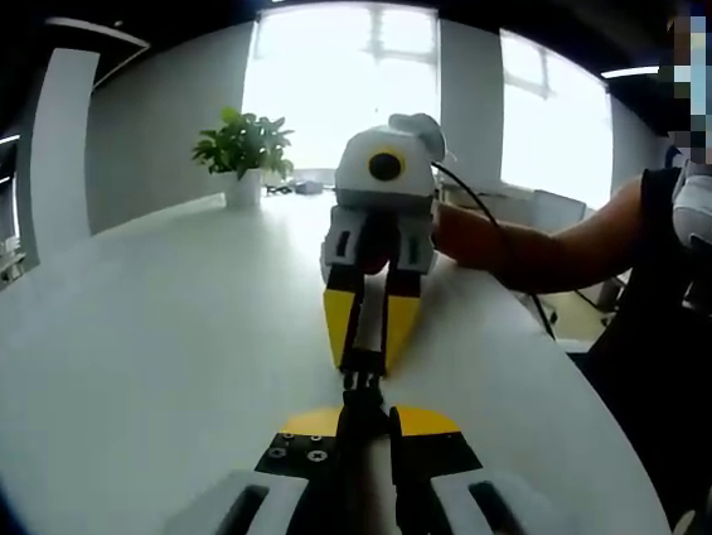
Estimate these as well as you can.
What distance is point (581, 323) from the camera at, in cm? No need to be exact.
It's about 152 cm away.
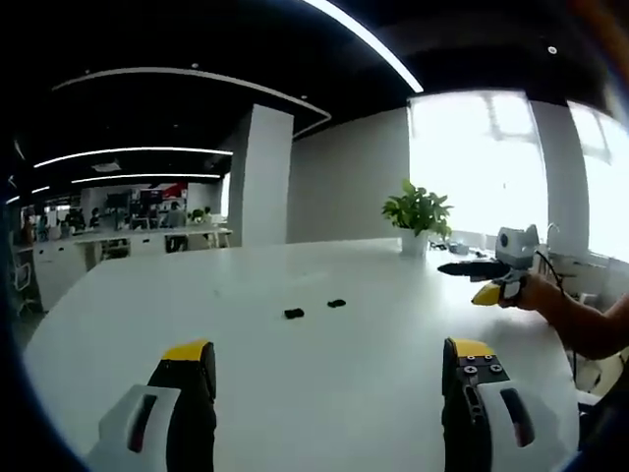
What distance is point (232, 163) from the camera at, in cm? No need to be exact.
It's about 256 cm away.
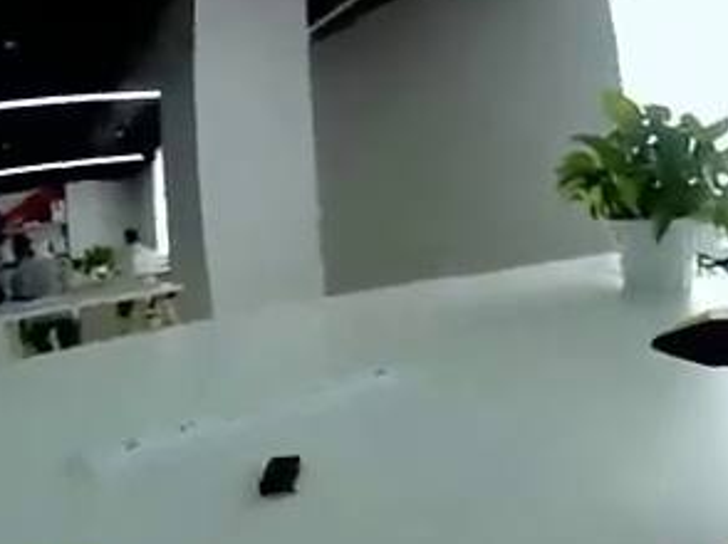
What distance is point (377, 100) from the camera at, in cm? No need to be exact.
It's about 333 cm away.
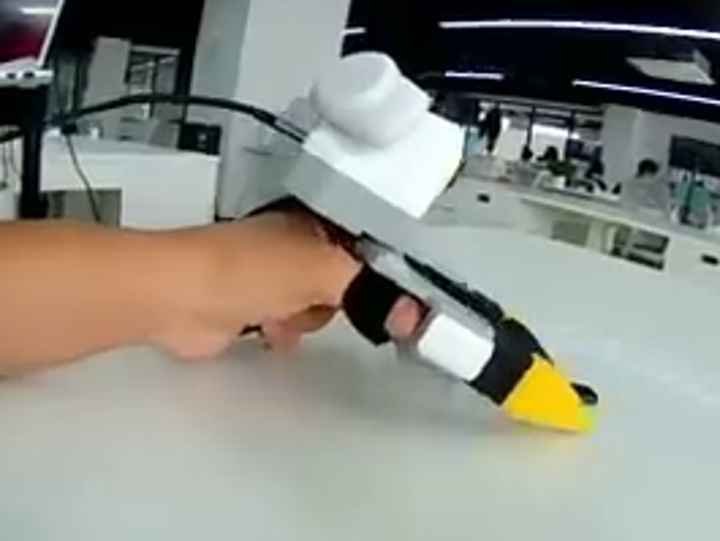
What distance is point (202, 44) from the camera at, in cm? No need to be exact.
It's about 497 cm away.
